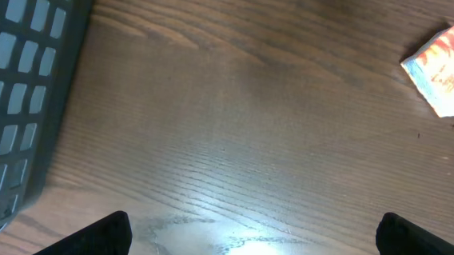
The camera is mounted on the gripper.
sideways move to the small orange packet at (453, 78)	0.197 meters right
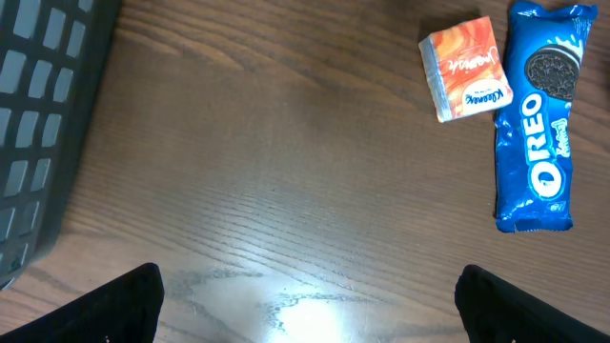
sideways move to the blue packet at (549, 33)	0.193 meters right
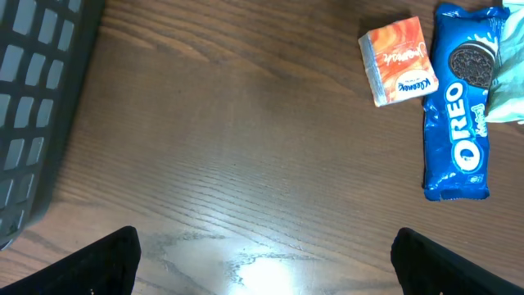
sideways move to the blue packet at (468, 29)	0.192 meters right
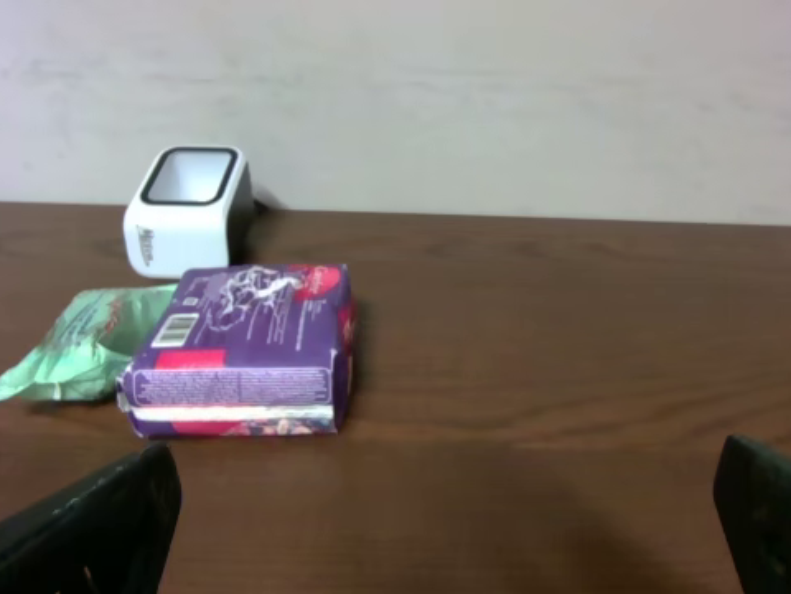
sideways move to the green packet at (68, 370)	0.220 meters left
